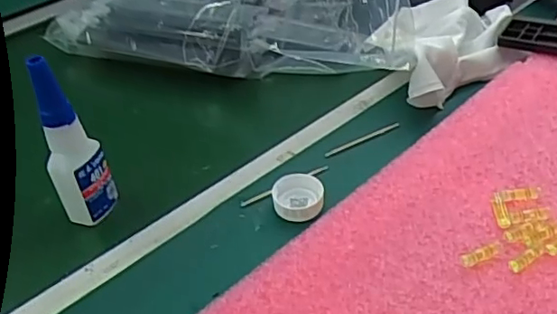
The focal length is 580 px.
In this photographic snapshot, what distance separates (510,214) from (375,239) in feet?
0.234

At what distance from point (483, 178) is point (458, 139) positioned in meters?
0.037

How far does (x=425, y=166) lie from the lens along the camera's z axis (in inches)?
13.47

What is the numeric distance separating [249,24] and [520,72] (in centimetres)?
21.8

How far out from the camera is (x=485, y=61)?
439 mm

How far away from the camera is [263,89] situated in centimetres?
51.0

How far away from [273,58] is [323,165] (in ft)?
0.452

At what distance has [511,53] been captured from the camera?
17.48 inches

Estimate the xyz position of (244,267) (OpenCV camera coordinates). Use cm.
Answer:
(-2.0, 6.4, 33.4)

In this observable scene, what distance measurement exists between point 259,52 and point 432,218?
0.234 metres

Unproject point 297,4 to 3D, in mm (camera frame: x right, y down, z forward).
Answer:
(18, -145, 551)

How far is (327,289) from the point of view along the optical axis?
10.94 inches

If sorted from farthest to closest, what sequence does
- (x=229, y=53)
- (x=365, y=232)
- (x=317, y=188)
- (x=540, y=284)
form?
(x=229, y=53), (x=317, y=188), (x=365, y=232), (x=540, y=284)

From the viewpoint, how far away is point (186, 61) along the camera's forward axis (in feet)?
1.645

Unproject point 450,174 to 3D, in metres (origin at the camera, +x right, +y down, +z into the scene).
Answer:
(0.099, 0.010, 0.335)

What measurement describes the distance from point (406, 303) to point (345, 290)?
29 millimetres

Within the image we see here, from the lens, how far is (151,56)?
526 mm

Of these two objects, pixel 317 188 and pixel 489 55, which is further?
pixel 489 55

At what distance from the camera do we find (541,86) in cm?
39.2

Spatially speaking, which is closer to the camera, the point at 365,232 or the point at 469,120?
the point at 365,232

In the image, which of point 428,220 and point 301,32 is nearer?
point 428,220

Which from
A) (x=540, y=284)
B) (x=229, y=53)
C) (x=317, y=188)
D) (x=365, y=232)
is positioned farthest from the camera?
(x=229, y=53)

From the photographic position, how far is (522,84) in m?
0.396
